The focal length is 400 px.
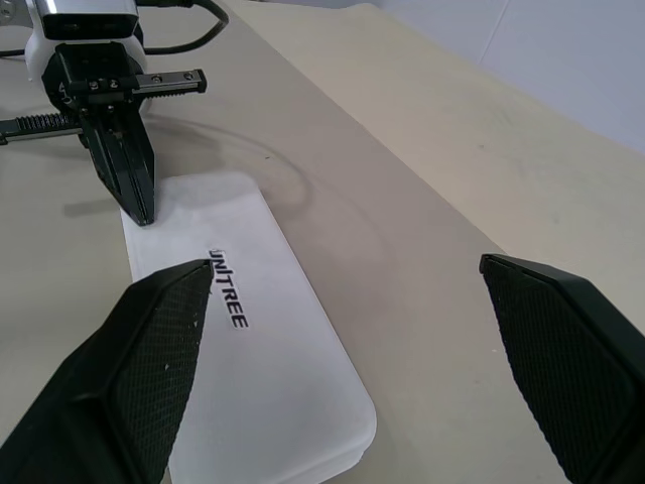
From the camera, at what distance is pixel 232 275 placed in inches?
9.10

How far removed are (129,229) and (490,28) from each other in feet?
2.419

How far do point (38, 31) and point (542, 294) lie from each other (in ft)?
0.943

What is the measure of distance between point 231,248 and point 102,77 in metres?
0.127

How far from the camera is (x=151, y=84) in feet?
0.822

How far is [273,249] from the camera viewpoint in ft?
0.830

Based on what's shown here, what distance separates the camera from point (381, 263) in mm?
291

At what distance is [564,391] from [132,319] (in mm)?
76

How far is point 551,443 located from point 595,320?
0.083 feet

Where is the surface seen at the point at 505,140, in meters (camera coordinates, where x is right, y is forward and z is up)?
(0.254, 0.533, 0.136)

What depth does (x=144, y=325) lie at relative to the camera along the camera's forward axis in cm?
6.6

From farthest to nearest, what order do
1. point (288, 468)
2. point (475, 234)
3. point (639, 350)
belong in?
1. point (475, 234)
2. point (288, 468)
3. point (639, 350)

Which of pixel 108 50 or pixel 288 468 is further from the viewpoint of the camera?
pixel 108 50

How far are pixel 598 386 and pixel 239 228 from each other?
22.2 centimetres

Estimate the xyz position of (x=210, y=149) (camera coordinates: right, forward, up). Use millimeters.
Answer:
(-96, 358, 83)

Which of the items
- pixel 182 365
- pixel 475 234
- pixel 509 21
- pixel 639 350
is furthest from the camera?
pixel 509 21

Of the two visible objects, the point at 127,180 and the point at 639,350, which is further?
the point at 127,180

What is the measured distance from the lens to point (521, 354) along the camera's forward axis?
0.271 feet

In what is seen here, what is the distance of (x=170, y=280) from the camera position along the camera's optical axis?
8.0 cm

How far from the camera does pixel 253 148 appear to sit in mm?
376

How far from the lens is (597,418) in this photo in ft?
0.204

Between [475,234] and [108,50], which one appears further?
[475,234]

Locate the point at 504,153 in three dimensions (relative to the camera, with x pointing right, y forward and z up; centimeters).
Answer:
(23.9, 50.4, 11.2)
